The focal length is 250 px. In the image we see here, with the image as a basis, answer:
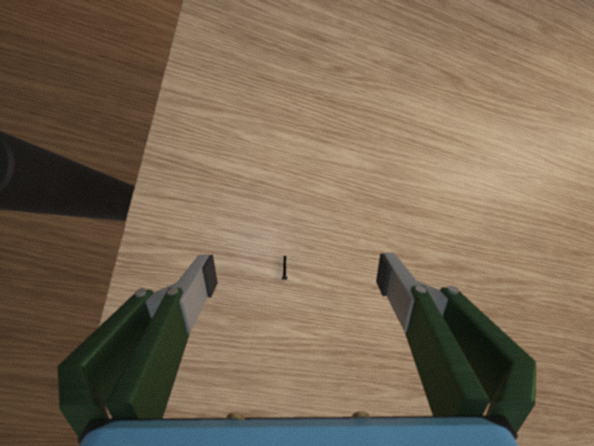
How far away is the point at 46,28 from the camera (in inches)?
33.29

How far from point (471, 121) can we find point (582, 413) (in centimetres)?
51.7

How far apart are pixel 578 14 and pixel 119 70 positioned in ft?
3.979

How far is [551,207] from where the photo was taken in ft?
1.392

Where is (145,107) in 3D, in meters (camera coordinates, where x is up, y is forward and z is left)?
(0.408, 0.894, 0.536)

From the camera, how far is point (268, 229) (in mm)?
334

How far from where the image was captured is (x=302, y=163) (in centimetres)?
34.6

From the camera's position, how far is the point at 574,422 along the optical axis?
1.367 feet

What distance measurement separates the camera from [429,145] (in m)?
0.385

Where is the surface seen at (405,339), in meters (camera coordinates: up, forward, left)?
(-0.168, 0.365, -0.156)

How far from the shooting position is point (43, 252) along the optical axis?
820mm

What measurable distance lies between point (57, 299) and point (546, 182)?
1.300 meters

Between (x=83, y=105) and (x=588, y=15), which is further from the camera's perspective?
(x=83, y=105)

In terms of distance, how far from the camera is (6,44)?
822 millimetres

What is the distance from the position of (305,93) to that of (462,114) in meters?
0.253

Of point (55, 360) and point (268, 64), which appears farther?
point (55, 360)

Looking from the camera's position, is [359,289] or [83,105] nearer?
[359,289]
